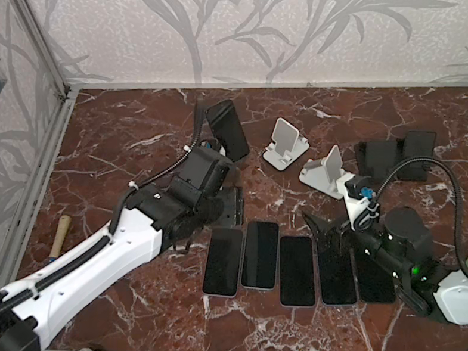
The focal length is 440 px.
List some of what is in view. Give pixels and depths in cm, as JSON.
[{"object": "black phone on white stand", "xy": [263, 232], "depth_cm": 97.0}, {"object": "black phone right white stand", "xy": [374, 276], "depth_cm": 73.3}, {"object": "black phone stand", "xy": [375, 158], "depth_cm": 100.5}, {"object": "black phone", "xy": [223, 255], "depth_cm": 95.4}, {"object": "white phone stand back", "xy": [287, 145], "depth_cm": 103.6}, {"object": "black stand", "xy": [417, 146], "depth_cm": 101.3}]
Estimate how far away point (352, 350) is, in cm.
81.4
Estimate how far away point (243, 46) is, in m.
1.19
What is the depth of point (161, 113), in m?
1.19
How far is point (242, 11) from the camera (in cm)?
110.9
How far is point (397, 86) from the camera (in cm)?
126.2
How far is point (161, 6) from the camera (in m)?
1.09
